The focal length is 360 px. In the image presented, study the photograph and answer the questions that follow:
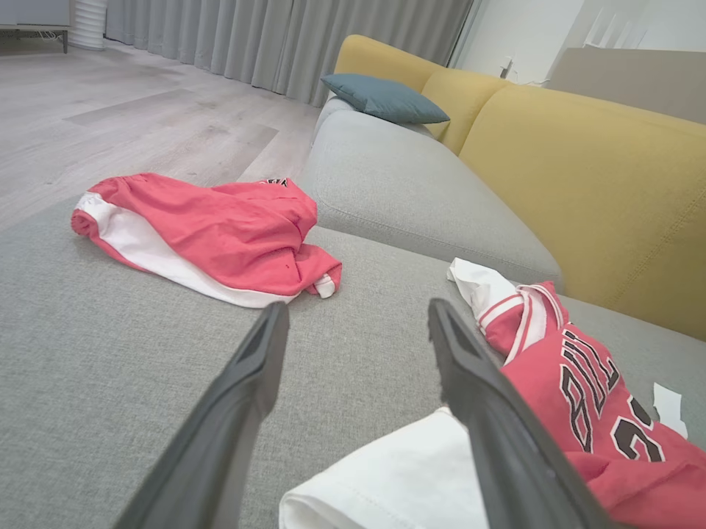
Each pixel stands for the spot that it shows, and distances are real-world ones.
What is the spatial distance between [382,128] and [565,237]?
733 mm

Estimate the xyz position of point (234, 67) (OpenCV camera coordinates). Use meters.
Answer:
(-1.077, -1.794, 3.312)

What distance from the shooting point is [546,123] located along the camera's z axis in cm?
102.2

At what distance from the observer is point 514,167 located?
1108mm

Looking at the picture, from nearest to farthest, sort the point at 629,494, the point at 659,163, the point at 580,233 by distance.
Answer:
1. the point at 629,494
2. the point at 659,163
3. the point at 580,233

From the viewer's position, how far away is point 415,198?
70.4 centimetres

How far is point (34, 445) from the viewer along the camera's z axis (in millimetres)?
159

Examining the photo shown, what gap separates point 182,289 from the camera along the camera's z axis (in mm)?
270

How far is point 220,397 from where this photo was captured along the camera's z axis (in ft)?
0.230

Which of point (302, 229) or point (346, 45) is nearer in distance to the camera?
point (302, 229)

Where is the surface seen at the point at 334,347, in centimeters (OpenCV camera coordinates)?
(-1.3, 6.1, 26.1)

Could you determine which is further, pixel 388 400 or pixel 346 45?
pixel 346 45

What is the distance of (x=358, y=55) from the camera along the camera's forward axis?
8.455ft

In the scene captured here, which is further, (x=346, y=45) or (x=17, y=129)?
(x=346, y=45)

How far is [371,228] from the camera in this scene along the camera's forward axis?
2.044ft

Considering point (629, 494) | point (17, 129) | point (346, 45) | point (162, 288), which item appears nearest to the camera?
point (629, 494)

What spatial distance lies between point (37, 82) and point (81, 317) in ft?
7.028

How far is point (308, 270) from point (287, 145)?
1.918 metres

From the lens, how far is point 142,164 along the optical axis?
50.46 inches

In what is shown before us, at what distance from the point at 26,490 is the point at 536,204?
41.25 inches

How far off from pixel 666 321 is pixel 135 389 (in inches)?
33.99

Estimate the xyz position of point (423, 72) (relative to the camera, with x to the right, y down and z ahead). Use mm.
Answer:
(502, -1360, 2576)

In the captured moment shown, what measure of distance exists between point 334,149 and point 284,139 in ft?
4.422
